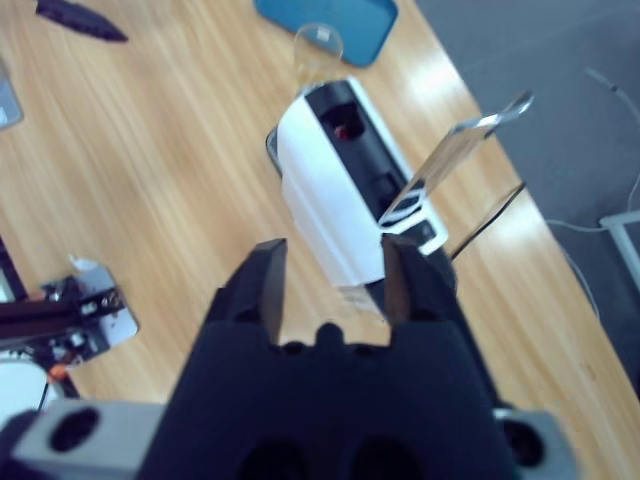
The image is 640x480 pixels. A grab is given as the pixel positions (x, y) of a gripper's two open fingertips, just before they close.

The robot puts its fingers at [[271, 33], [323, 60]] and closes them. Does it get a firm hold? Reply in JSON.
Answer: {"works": false, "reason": "slips"}

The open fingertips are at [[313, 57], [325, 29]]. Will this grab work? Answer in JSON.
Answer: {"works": true}

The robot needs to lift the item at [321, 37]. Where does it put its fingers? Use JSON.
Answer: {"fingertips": [[292, 37], [344, 60]]}

